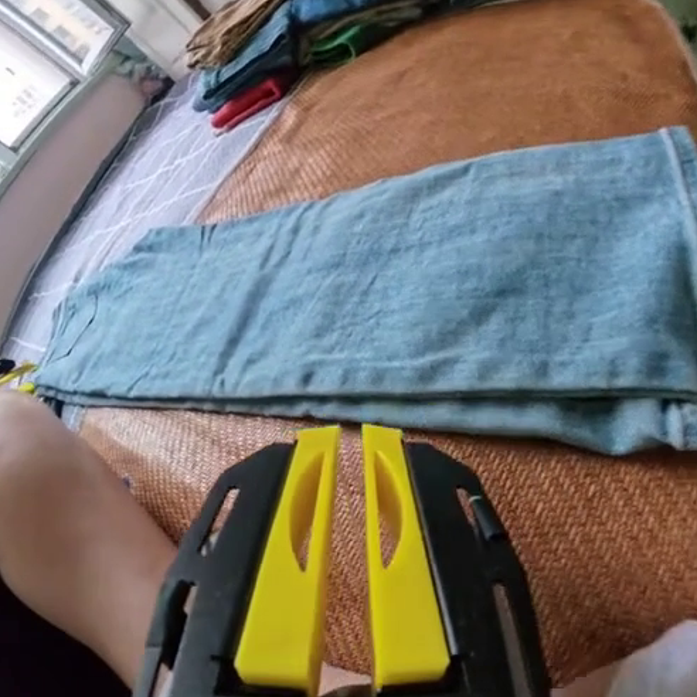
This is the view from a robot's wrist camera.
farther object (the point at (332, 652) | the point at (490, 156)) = point at (490, 156)
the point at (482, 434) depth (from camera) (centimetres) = 20.3
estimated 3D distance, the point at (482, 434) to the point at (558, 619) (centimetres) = 10.3
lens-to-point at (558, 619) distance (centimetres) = 13.7
